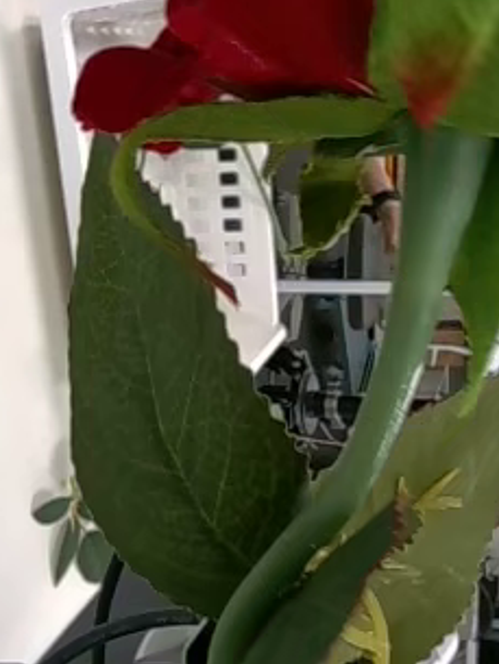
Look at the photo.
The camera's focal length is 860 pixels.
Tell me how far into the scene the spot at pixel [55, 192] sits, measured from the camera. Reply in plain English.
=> From the look of it, the spot at pixel [55, 192] is 0.719 m from the camera.
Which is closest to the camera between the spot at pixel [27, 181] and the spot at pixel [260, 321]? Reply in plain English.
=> Measured from the camera, the closer of the spot at pixel [27, 181] and the spot at pixel [260, 321] is the spot at pixel [27, 181].
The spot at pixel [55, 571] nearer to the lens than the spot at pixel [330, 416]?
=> Yep.
